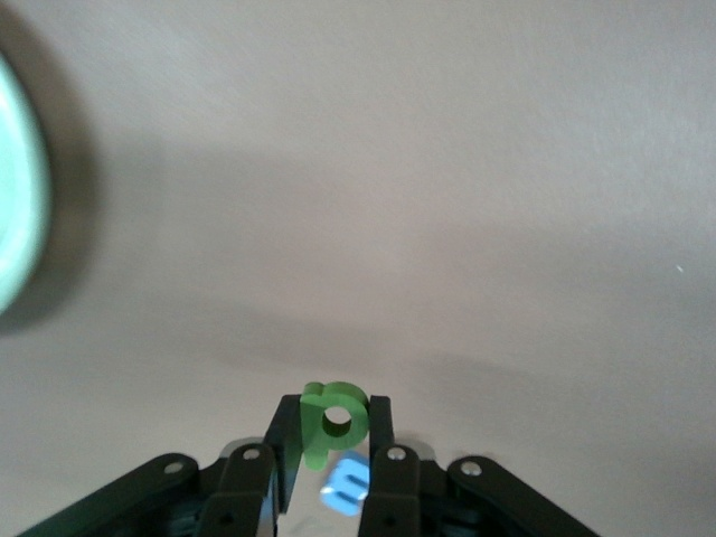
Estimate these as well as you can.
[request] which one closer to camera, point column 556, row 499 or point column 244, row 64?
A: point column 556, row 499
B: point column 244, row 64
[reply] B
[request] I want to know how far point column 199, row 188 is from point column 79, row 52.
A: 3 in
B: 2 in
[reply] A
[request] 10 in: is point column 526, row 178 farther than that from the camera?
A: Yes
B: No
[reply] B
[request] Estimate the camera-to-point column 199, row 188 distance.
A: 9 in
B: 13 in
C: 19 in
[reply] A
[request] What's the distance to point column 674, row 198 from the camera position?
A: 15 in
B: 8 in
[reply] B
